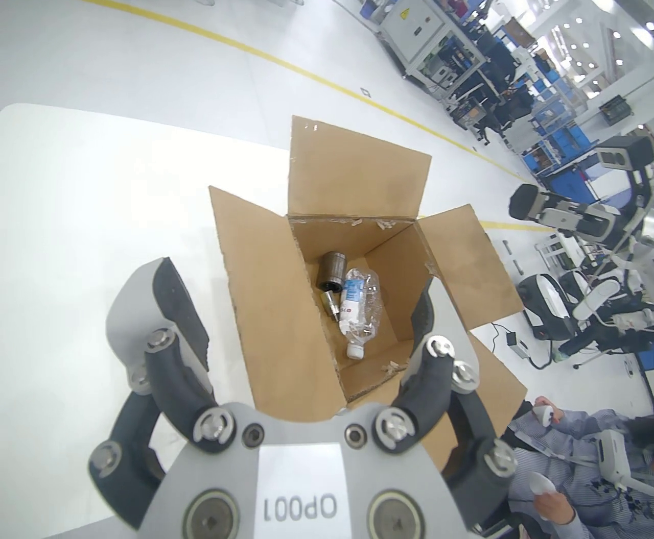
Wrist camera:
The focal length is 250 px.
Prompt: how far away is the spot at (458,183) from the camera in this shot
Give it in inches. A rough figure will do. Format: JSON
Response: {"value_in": 128}

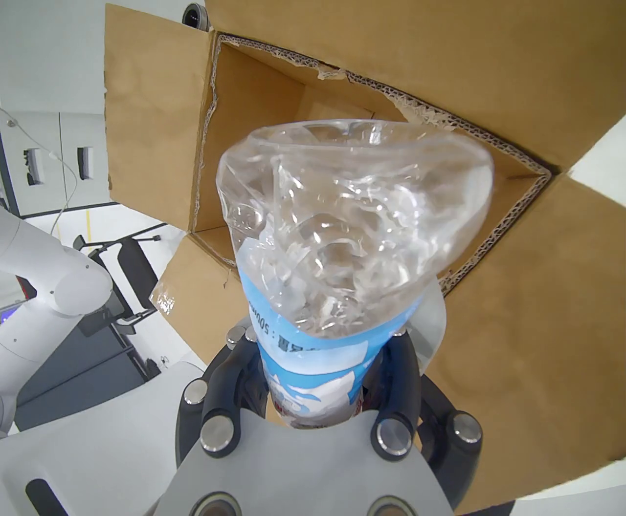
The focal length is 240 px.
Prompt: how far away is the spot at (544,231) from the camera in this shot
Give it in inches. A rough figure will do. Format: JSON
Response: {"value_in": 5}

